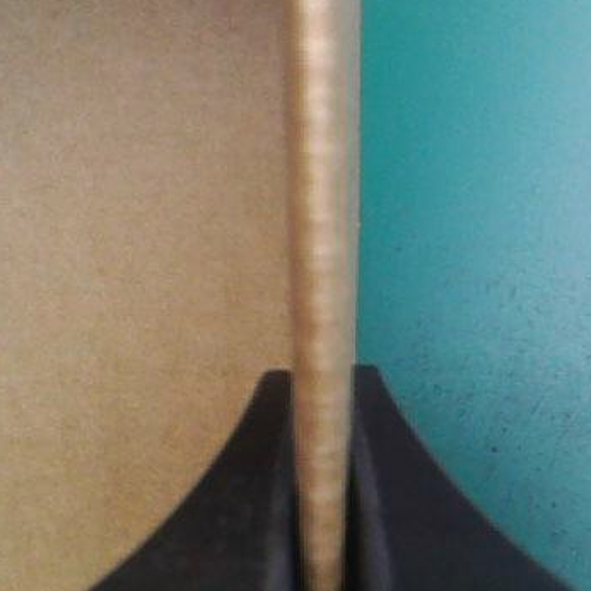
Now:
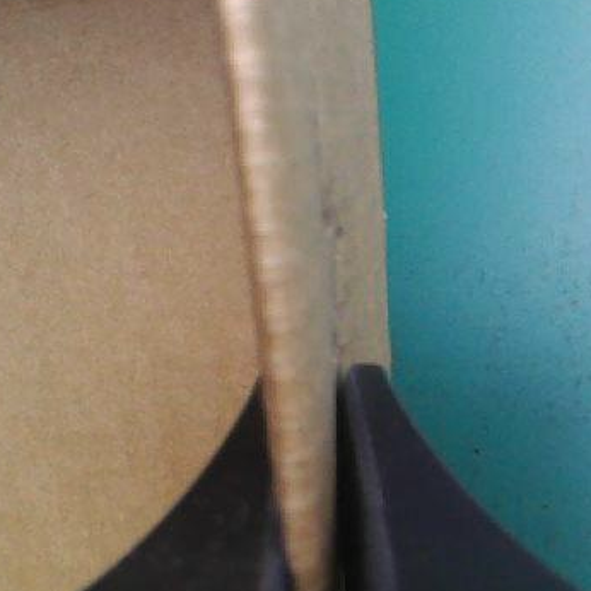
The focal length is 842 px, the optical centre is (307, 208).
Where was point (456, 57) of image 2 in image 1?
[506, 90]
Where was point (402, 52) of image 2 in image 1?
[455, 80]
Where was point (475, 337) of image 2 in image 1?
[502, 346]
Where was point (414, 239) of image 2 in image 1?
[451, 252]
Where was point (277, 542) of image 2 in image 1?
on the gripper
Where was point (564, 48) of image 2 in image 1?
out of view
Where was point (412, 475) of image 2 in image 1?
on the gripper
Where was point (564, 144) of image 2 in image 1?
out of view
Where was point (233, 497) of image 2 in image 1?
on the gripper
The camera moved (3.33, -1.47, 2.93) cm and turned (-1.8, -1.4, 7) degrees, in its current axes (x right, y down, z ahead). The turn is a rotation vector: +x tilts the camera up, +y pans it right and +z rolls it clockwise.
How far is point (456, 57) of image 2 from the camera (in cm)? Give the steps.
Match in image 1: (506, 90)
Lens distortion: small
With the camera's turn undone = (506, 90) rotated by (1.8, 1.4, -7) degrees = (511, 37)
Parallax in x = 511 − 456 = 55 px
Pixels from centre = 511 − 307 = 204 px
Depth = (focal length × move right − pixels from centre × move ahead) / parallax = (842 × 3.33 − 204 × 2.93) / 55 = (2803.86 − 597.72) / 55 = 2206.14 / 55 = 40.1 cm
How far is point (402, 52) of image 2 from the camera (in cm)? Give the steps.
Match in image 1: (455, 80)
Lens distortion: small
With the camera's turn undone = (455, 80) rotated by (1.8, 1.4, -7) degrees = (459, 34)
Parallax in x = 459 − 402 = 57 px
Pixels from centre = 459 − 307 = 152 px
Depth = (focal length × move right − pixels from centre × move ahead) / parallax = (842 × 3.33 − 152 × 2.93) / 57 = (2803.86 − 445.36) / 57 = 2358.5 / 57 = 41.4 cm
